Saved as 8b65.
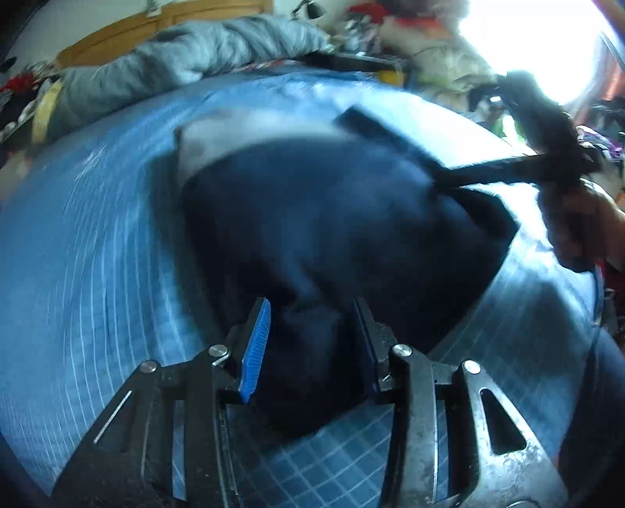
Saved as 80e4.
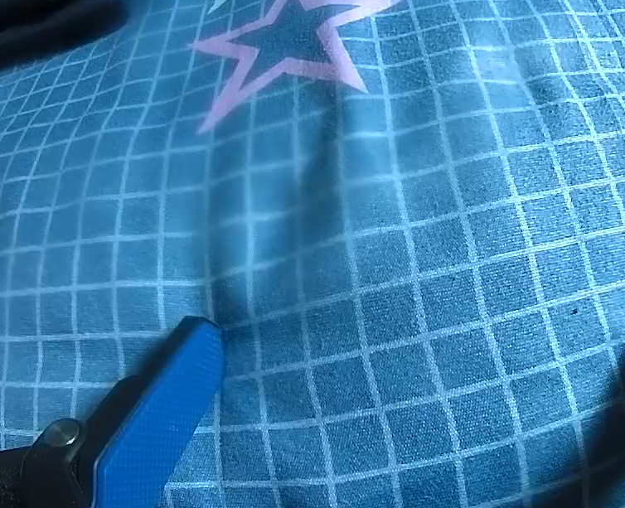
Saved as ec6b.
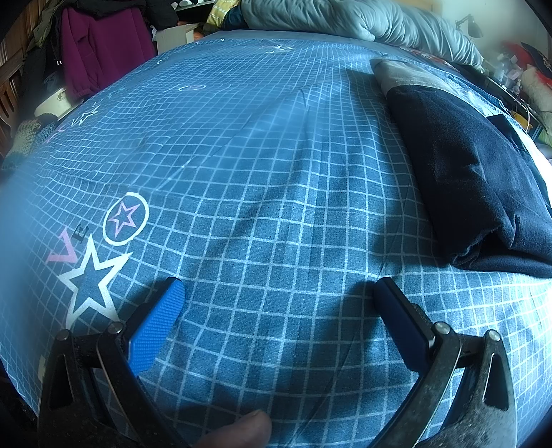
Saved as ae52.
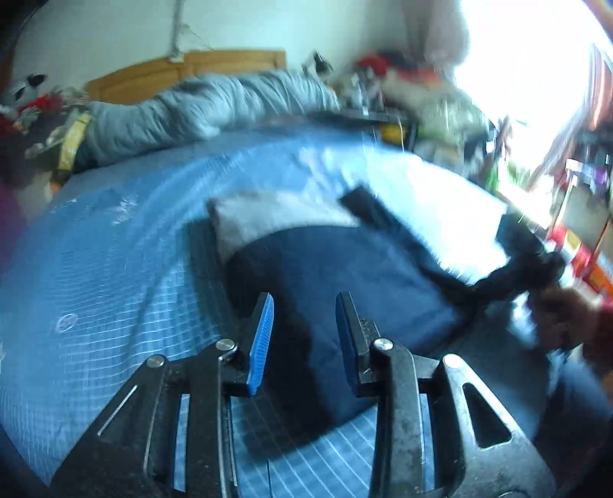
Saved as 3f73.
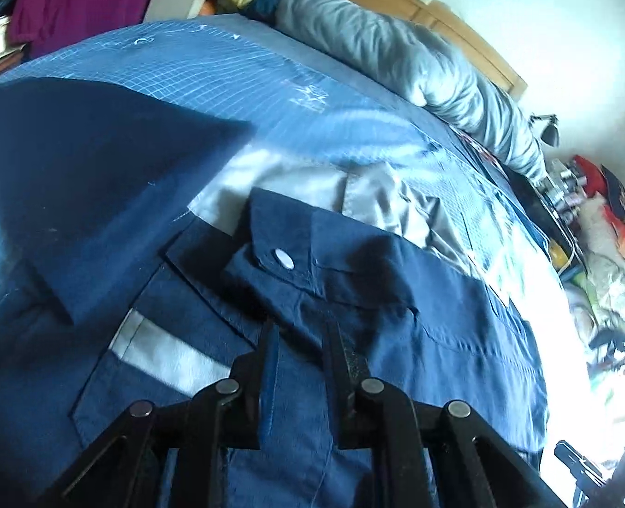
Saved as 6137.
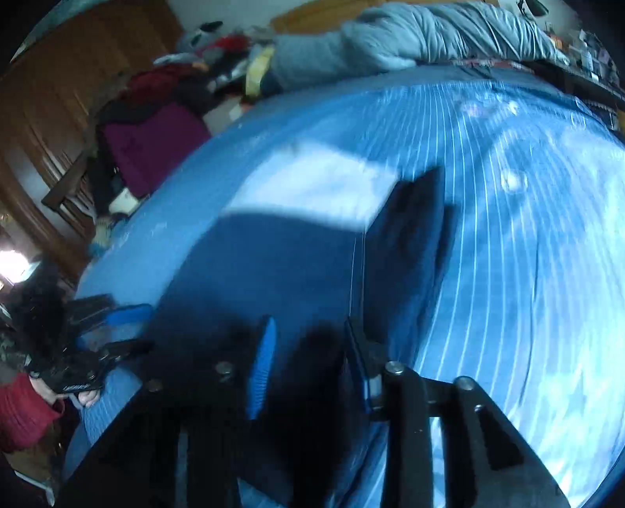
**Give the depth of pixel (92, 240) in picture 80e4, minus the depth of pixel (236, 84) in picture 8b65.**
-56.9 cm

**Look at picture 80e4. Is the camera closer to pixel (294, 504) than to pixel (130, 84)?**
yes

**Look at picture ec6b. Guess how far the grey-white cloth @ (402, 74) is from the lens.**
21.9 cm

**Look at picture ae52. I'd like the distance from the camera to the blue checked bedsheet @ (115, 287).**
26.7 cm

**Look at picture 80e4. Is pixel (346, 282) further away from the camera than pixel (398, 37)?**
no

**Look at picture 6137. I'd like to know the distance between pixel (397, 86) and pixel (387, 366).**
72.5 cm

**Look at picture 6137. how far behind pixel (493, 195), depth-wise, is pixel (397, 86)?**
34.1 cm

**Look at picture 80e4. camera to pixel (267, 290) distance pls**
11.9 cm

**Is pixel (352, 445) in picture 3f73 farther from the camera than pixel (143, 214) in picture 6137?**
no

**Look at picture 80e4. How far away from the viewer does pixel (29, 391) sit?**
12.1 cm

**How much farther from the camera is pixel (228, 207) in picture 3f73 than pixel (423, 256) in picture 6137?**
6.0 cm

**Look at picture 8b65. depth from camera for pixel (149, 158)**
30.7 cm

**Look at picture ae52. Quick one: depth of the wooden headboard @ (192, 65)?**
113.9 cm

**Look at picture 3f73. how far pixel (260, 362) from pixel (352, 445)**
4.2 cm

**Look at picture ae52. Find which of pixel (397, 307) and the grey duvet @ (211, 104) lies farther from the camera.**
the grey duvet @ (211, 104)

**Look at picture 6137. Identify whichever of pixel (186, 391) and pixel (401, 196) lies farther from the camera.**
pixel (401, 196)

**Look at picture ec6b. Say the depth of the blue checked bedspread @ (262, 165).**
15.8 cm

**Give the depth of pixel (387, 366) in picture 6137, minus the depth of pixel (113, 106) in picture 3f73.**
-14.9 cm

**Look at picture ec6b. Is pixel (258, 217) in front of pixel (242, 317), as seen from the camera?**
no

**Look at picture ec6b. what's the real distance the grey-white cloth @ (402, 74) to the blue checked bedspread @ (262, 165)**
26.1 cm

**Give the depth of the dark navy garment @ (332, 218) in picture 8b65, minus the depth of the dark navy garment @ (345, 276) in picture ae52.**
-8.5 cm

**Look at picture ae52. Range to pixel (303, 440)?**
15.4 cm

